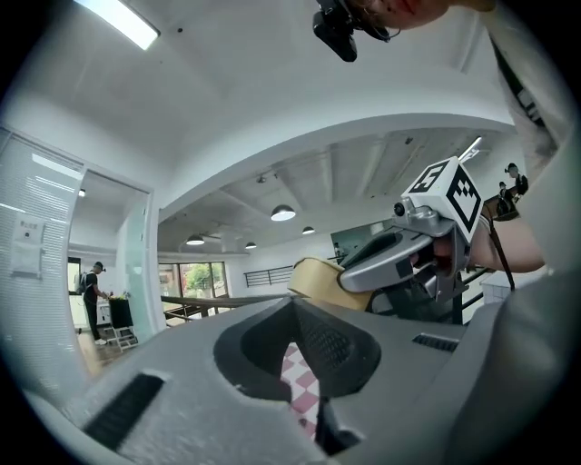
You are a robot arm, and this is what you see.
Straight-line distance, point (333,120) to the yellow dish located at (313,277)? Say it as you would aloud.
four feet
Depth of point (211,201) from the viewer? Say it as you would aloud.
twelve feet
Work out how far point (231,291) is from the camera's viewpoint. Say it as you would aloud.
nineteen feet
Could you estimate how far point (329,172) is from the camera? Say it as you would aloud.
thirteen feet
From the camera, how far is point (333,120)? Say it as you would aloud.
three feet
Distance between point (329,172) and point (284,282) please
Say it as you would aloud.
seventeen feet
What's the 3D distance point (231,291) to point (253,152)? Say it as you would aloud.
twenty-one feet
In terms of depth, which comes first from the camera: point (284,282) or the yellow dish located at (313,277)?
the yellow dish located at (313,277)
